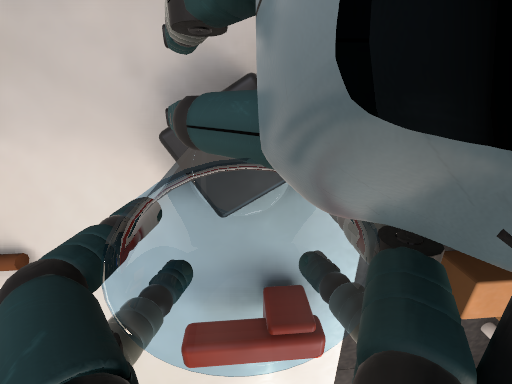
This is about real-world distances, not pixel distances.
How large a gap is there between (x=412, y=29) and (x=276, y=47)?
0.01 meters

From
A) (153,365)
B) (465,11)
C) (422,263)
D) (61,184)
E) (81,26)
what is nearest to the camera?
(465,11)

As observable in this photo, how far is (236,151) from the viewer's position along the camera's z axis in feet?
0.20

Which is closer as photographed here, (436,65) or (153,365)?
(436,65)

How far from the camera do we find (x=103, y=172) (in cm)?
23.5

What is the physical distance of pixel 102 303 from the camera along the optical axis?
302 mm

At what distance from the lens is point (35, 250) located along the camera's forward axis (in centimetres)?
26.5

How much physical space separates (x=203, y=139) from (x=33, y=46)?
8.98 inches

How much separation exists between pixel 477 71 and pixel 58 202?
317mm

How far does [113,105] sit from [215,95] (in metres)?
0.19

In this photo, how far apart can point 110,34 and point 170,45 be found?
129 mm

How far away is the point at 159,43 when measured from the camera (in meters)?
0.20

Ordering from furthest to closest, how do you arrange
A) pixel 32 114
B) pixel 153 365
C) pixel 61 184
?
pixel 153 365, pixel 61 184, pixel 32 114

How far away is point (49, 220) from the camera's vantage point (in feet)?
0.83

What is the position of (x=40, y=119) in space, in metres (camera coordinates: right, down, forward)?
(-0.193, -0.065, 0.212)

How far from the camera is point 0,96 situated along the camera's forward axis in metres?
0.20

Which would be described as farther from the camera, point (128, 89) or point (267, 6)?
point (128, 89)

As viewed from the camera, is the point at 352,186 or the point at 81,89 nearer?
the point at 352,186

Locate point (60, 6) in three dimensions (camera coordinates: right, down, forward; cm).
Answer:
(-15.0, -14.3, 18.2)

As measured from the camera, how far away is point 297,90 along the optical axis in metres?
0.02

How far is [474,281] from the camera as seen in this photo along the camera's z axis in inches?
50.03

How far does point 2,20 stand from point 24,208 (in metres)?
0.17

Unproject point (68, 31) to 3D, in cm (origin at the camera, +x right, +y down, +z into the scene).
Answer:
(-14.9, -12.8, 18.8)
